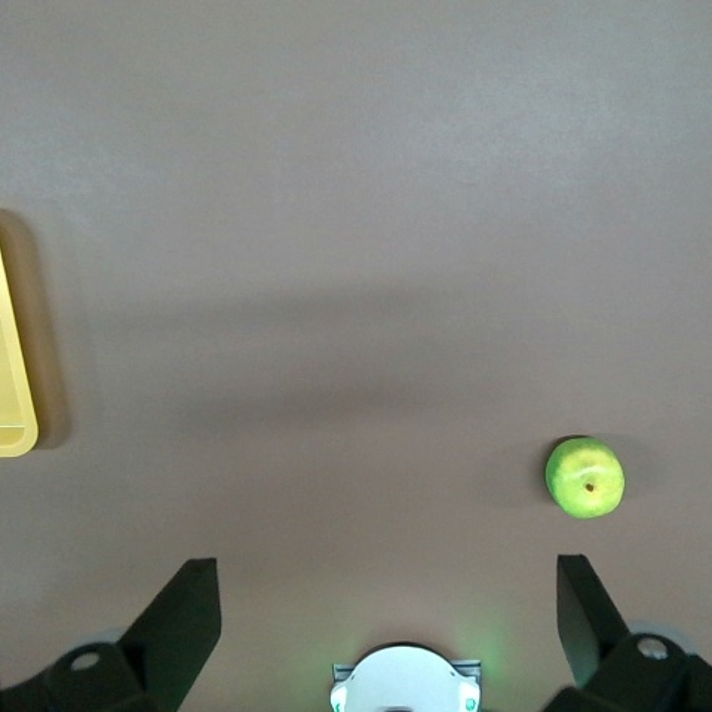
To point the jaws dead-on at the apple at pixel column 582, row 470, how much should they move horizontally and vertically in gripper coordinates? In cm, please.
Shift 17.2 cm to the right and 10.1 cm down.
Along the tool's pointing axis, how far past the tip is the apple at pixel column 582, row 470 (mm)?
It's 403 mm.
